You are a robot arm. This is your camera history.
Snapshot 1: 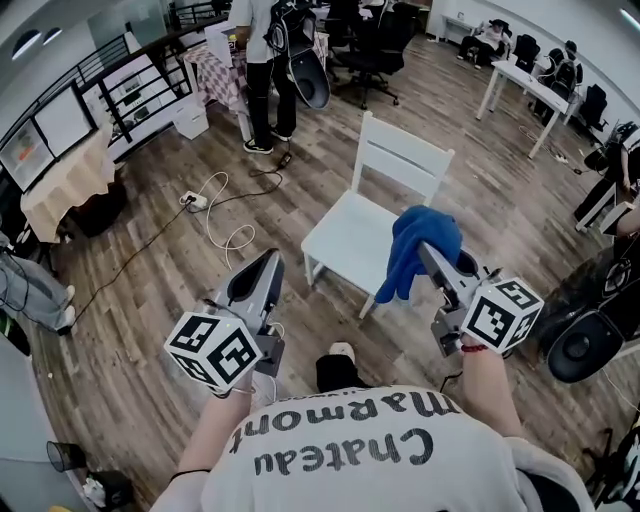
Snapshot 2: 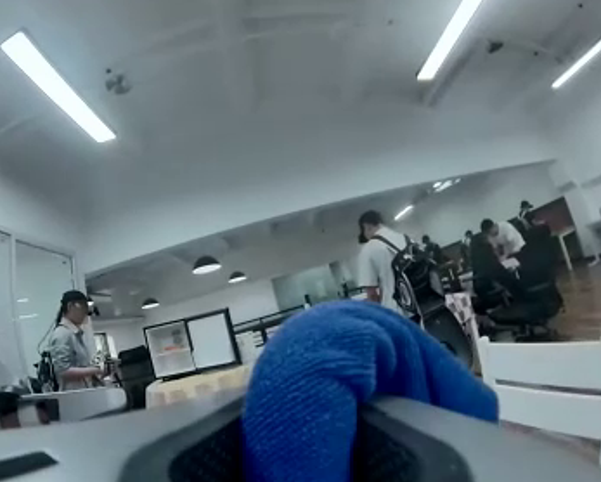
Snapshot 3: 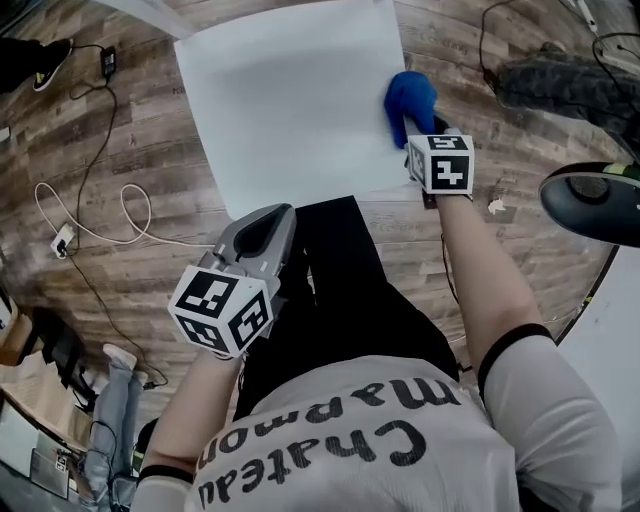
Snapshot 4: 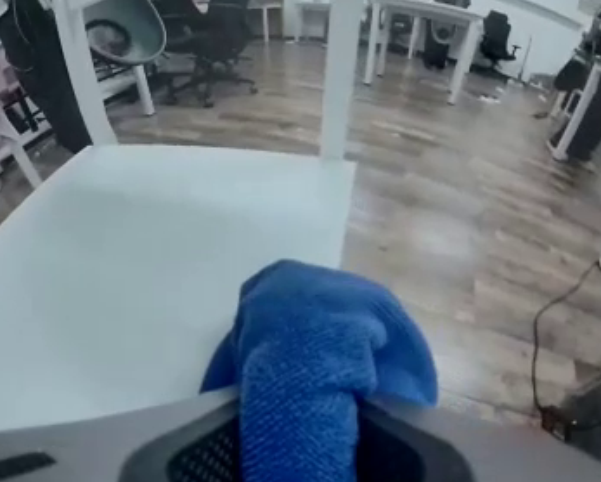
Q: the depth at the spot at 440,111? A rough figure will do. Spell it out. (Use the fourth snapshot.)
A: one hundred seventy-one centimetres
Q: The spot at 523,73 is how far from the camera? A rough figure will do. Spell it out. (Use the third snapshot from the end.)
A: three hundred four centimetres
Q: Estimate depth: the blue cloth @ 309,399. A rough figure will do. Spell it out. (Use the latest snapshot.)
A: six centimetres
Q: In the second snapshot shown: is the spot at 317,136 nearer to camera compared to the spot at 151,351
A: no
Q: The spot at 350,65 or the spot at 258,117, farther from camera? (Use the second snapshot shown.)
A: the spot at 258,117
